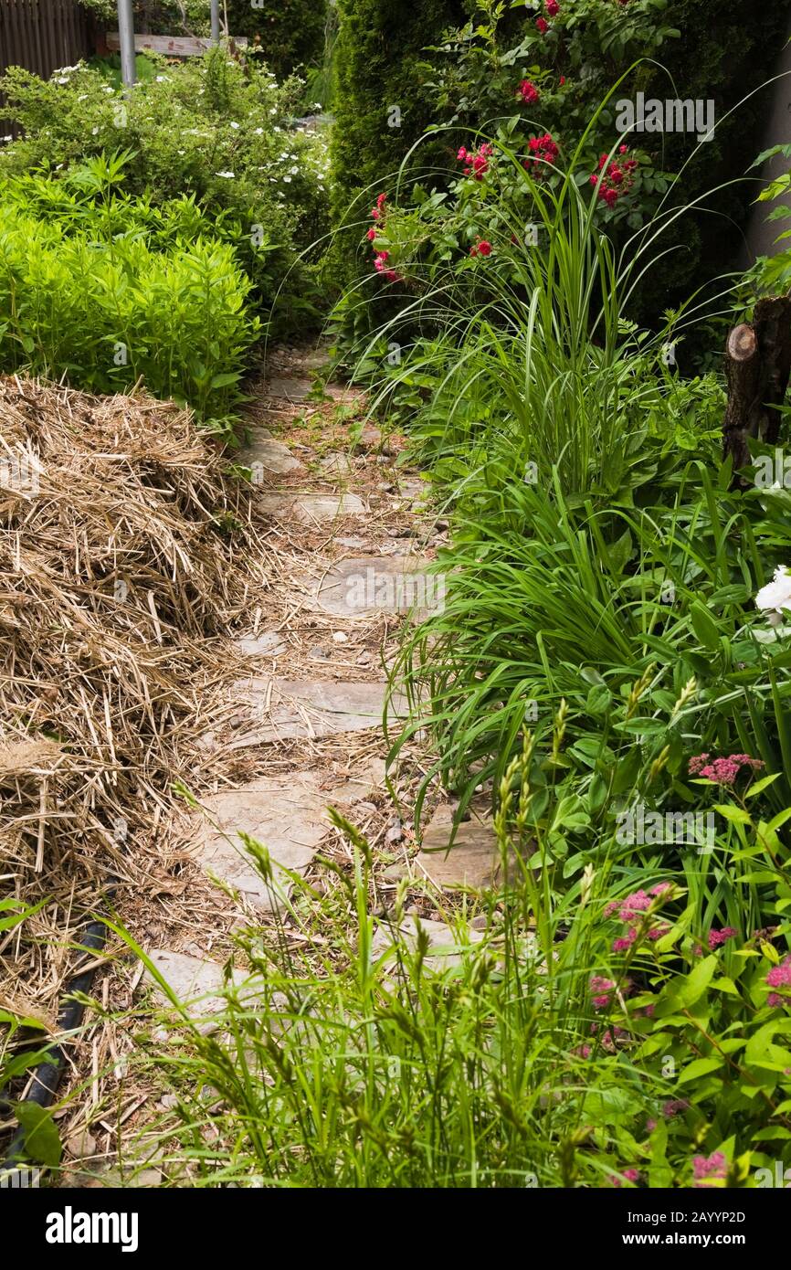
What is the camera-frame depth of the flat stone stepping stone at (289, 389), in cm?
559.8
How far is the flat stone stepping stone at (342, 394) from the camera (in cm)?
563.7
